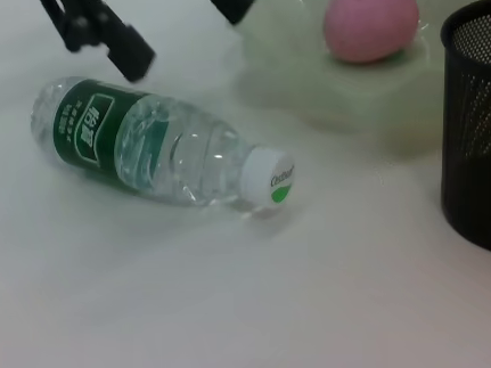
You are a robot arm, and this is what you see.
The camera is separated from the bottle seen at (170,152) by 39.0 cm.
Measured in 3D, the distance from the fruit plate seen at (392,93) to the white cap seen at (269,171) is 8.7 cm.
Width-wise, the bottle seen at (170,152) comes in at 5.9 cm.
In this image, the depth of the white cap seen at (269,171) is roughly 36.2 cm.
Along the camera's viewing axis, the fruit plate seen at (392,93) is 38.7 cm out.
